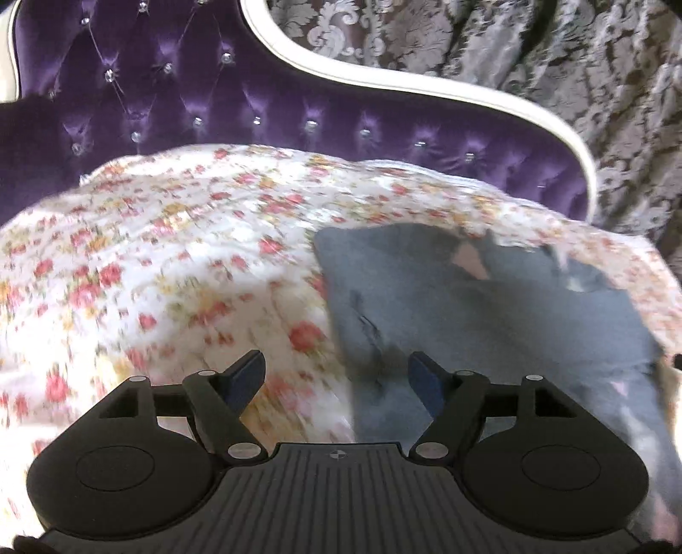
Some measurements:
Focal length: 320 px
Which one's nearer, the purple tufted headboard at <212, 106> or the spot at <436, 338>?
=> spot at <436, 338>
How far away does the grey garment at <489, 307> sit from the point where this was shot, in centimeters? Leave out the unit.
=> 25.0
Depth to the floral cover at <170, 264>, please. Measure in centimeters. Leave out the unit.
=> 22.5
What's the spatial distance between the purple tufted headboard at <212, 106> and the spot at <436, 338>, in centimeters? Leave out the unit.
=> 46.5
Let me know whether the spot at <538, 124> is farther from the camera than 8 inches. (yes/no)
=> yes
